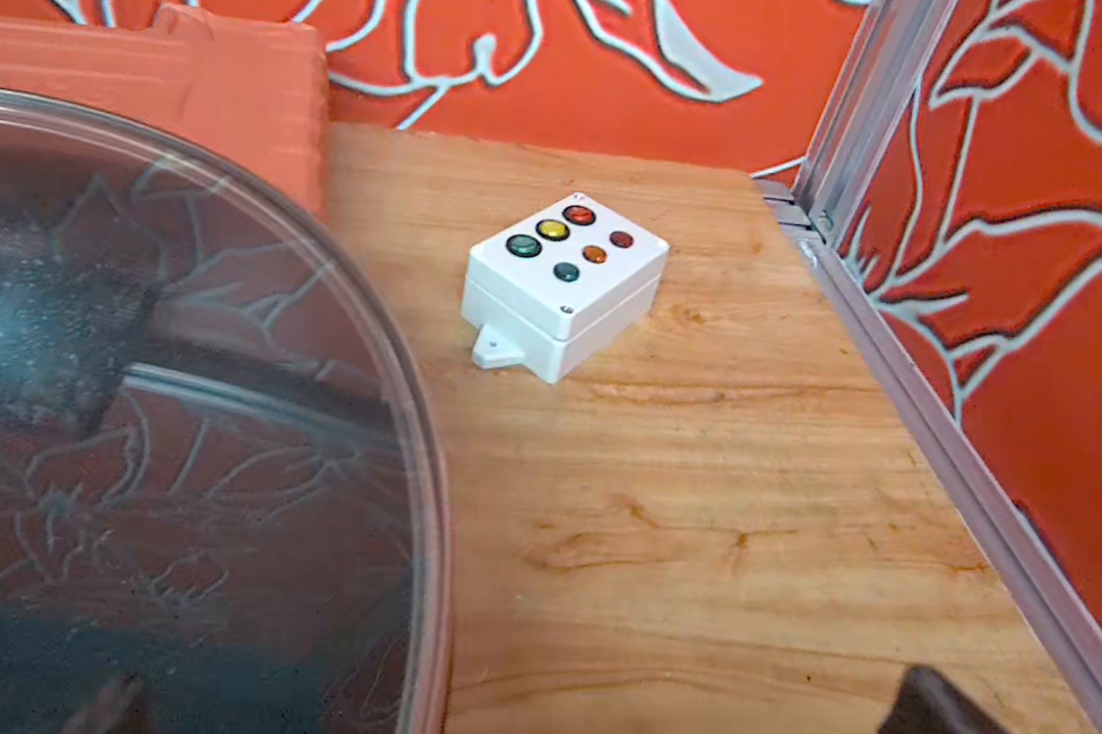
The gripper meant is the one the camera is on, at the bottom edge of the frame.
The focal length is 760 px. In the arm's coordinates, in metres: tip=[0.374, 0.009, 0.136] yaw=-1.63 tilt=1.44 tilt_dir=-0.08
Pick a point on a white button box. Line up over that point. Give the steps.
White button box: at (564, 278)
Where the gripper would land: below the picture
Error right in the picture ≈ 0.030 m
Error up in the picture ≈ 0.218 m
Picture right, in the arm's axes = (cos(yaw), sin(yaw)) = (cos(-1.63), sin(-1.63)) = (-0.059, -0.998)
Picture up, in the arm's axes = (-sin(yaw), cos(yaw)) = (0.998, -0.059)
Move = error right * picture right + error up * picture up = 0.030 * (-0.059, -0.998) + 0.218 * (0.998, -0.059) = (0.216, -0.043) m
Goal = tip + move = (0.374, 0.009) + (0.216, -0.043) = (0.590, -0.034) m
Distance to move = sqrt(0.216^2 + (-0.043)^2) = 0.220 m
Already lined up (within 0.02 m)? 0.220 >= 0.02, so no
